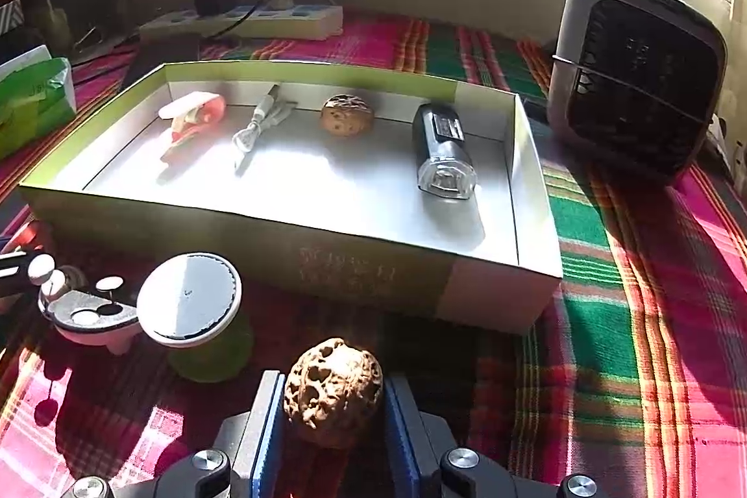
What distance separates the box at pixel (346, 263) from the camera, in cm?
13.2 centimeters
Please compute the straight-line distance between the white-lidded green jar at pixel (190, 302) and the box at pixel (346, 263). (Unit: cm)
5.2 centimeters
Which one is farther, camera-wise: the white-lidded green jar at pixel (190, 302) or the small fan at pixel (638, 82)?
the small fan
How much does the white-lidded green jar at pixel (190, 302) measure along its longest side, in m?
0.044 meters
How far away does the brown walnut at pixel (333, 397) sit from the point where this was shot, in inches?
4.1 inches
